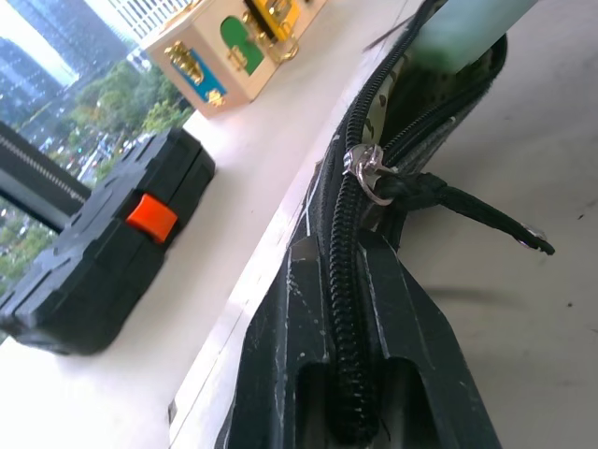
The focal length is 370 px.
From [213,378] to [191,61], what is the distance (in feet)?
1.154

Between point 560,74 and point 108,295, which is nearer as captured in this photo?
point 560,74

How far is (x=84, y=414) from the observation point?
231 mm

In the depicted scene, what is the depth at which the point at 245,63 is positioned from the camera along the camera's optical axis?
0.419 meters

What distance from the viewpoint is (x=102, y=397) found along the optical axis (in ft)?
0.763

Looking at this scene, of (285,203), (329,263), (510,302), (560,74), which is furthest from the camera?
(285,203)

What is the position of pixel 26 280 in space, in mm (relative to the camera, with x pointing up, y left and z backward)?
(-41, 216, -291)

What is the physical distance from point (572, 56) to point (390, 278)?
19.6cm

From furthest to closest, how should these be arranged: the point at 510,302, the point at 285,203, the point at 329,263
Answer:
the point at 285,203 → the point at 510,302 → the point at 329,263

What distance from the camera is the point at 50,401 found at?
266mm

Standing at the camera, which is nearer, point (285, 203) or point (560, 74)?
point (560, 74)

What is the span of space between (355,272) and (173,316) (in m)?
0.205

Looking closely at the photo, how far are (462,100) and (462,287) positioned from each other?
6.9cm

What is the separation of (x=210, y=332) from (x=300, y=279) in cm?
16.0

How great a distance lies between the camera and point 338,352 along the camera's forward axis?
0.207ft

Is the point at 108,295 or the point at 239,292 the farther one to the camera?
the point at 108,295

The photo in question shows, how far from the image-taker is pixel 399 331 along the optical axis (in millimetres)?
61

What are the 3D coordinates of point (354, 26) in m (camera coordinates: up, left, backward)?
(0.219, -0.058, -0.404)

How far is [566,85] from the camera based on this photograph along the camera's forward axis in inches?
7.04

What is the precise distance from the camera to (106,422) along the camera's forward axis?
213mm

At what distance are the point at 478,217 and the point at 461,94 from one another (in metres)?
0.043

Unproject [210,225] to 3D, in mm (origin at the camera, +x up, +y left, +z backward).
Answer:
(2, 72, -300)

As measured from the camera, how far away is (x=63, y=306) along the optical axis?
0.243 meters
